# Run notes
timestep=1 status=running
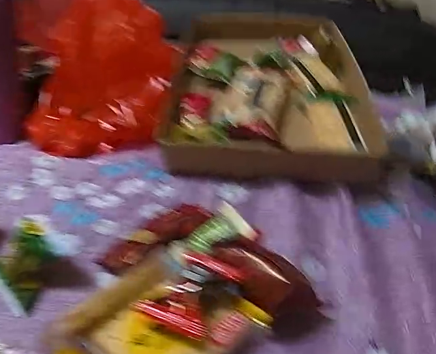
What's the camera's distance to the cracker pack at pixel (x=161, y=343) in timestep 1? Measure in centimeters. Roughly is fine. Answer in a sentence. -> The cracker pack at pixel (x=161, y=343) in timestep 1 has a depth from the camera of 20 cm.
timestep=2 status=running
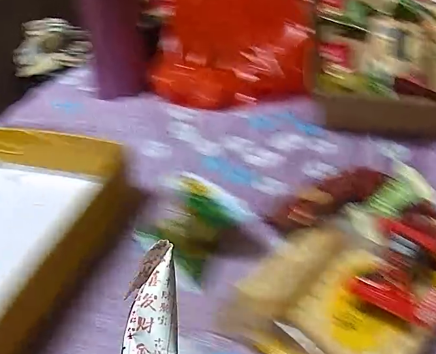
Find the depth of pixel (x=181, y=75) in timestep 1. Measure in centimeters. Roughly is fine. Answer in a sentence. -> Relative to the camera, pixel (x=181, y=75) in timestep 1 sits at a depth of 46 cm.
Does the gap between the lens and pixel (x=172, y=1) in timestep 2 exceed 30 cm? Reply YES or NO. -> YES
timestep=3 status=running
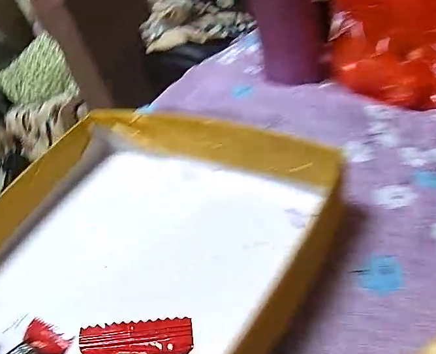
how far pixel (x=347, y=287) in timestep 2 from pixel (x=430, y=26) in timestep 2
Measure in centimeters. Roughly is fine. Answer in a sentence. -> The Euclidean distance from pixel (x=347, y=287) in timestep 2 to pixel (x=430, y=26) in timestep 2 measures 34 cm.
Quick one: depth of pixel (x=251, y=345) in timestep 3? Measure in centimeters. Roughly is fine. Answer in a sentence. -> The range from the camera to pixel (x=251, y=345) in timestep 3 is 16 cm.
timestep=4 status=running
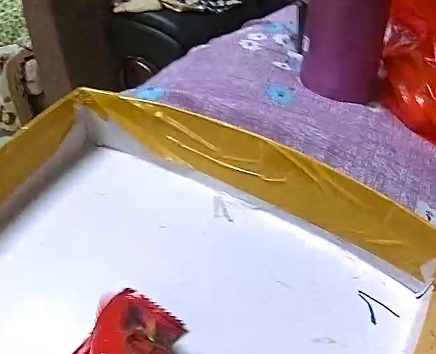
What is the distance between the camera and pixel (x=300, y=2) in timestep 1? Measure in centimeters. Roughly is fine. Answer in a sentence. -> Along the camera's viewing axis, pixel (x=300, y=2) in timestep 1 is 142 cm out.
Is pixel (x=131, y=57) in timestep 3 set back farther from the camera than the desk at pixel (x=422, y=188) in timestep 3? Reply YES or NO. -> YES
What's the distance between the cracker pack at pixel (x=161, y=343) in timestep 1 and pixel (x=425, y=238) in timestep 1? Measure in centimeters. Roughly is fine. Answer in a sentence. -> distance from the cracker pack at pixel (x=161, y=343) in timestep 1 to pixel (x=425, y=238) in timestep 1 is roughly 25 cm
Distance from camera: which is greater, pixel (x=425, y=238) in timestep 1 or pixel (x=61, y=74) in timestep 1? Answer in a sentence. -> Of pixel (x=425, y=238) in timestep 1 and pixel (x=61, y=74) in timestep 1, the one with the larger depth is pixel (x=61, y=74) in timestep 1.
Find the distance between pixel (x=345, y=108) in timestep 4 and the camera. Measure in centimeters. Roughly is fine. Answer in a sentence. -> Measured from the camera, pixel (x=345, y=108) in timestep 4 is 30 cm away.
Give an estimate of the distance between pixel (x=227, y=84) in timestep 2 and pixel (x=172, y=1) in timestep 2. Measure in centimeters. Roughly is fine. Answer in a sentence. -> The vector from pixel (x=227, y=84) in timestep 2 to pixel (x=172, y=1) in timestep 2 has a length of 11 cm.
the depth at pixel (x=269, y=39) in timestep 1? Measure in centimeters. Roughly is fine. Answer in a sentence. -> Measured from the camera, pixel (x=269, y=39) in timestep 1 is 56 cm away.
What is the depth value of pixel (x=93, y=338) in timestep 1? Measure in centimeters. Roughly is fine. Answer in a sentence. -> Pixel (x=93, y=338) in timestep 1 appears at a camera distance of 20 cm.
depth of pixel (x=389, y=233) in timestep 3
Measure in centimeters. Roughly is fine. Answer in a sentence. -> The distance from the camera to pixel (x=389, y=233) in timestep 3 is 23 cm.
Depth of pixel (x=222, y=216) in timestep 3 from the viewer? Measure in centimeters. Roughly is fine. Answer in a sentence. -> The camera sees pixel (x=222, y=216) in timestep 3 at a depth of 27 cm.
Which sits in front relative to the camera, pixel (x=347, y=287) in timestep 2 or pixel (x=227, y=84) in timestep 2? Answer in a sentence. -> Between pixel (x=347, y=287) in timestep 2 and pixel (x=227, y=84) in timestep 2, the lens is nearest to pixel (x=347, y=287) in timestep 2.
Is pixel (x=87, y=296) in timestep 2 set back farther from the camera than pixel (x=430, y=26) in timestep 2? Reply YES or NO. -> NO
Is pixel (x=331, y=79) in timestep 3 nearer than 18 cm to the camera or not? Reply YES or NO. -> NO
